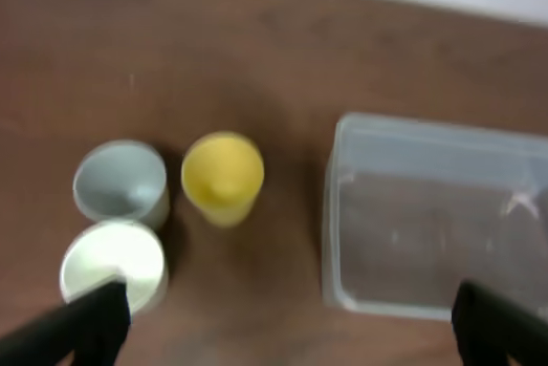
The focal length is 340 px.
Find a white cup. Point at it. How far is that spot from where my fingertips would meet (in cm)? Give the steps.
Where the fingertips would meet: pixel (283, 298), depth ≈ 9.5 cm
White cup: pixel (114, 251), depth ≈ 27.7 cm
Forward = object depth − fingertip depth = 27.7 − 9.5 = 18.2 cm
Right of the fingertips ≈ -14.0 cm
Down from the fingertips ≈ 2.6 cm
Straight-line distance = √(forward² + right² + down²) = √(18.2² + (-14.0)² + 2.6²) = 23.1 cm
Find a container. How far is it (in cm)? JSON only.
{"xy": [462, 202], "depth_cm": 42.7}
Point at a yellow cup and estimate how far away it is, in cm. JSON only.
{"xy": [222, 166], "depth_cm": 35.2}
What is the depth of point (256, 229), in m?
0.383
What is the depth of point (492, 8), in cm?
56.6
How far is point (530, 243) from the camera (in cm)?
41.5
